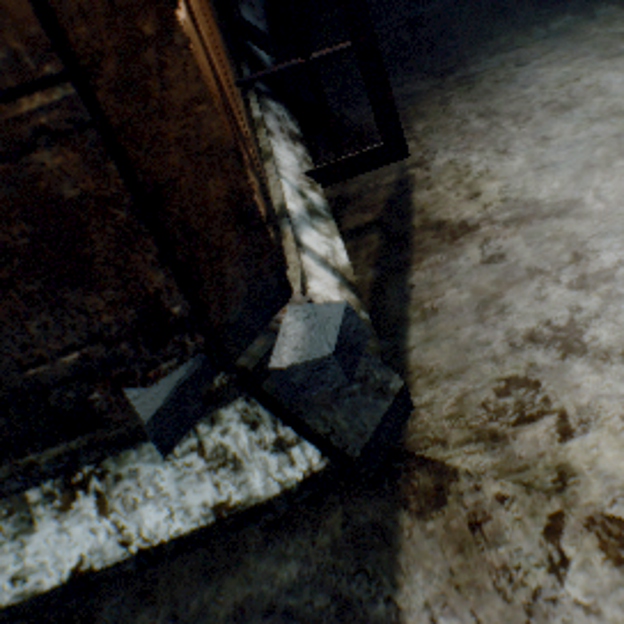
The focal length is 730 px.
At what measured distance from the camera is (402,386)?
3.58 feet

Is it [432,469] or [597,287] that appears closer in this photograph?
[432,469]

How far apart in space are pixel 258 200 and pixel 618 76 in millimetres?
1074

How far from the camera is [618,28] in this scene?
1.85 metres

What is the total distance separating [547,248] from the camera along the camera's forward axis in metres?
1.28

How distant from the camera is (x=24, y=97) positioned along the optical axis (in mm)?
783

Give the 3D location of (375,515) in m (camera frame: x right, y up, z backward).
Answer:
(0.09, -0.25, -1.02)

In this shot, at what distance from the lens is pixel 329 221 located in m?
1.48

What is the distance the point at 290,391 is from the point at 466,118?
1.02m

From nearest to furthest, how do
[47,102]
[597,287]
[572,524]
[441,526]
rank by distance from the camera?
[47,102], [572,524], [441,526], [597,287]

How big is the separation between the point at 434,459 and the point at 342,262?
0.44 metres

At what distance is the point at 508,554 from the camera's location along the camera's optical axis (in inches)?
36.1

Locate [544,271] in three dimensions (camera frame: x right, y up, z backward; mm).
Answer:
(406, 71, -1240)

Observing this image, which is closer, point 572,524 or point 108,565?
point 572,524

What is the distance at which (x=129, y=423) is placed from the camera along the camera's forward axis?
3.44 feet

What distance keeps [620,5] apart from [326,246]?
1310 millimetres

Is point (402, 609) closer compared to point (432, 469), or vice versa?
point (402, 609)

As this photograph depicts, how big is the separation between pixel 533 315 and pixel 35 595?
30.8 inches

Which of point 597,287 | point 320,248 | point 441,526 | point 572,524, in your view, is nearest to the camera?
point 572,524

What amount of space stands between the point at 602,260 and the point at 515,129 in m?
0.53

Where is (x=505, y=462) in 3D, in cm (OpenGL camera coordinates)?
(26, -19, -100)

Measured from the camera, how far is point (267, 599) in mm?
993

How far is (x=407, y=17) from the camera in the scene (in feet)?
7.87
